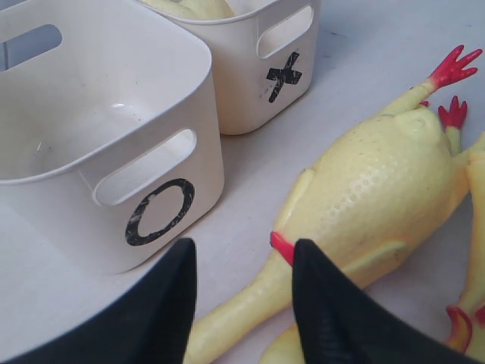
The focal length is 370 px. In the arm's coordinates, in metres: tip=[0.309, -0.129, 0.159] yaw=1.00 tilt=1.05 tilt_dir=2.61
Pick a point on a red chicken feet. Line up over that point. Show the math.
Red chicken feet: at (450, 72)
Spot straight below the gripper: below the image
Error right in the image ≈ 0.159 m
Error up in the image ≈ 0.195 m
Image right, in the arm's axes = (cos(yaw), sin(yaw)) = (cos(1.00), sin(1.00)) = (0.540, 0.841)
Image up, in the arm's axes = (-sin(yaw), cos(yaw)) = (-0.841, 0.540)
Move = error right * image right + error up * image up = 0.159 * (0.540, 0.841) + 0.195 * (-0.841, 0.540) = (-0.078, 0.239) m
New position = tip + move = (0.309, -0.129) + (-0.078, 0.239) = (0.231, 0.110) m
Distance to move = sqrt((-0.078)^2 + 0.239^2) = 0.251 m
Lined up already (within 0.02 m)? 0.251 >= 0.02, so no
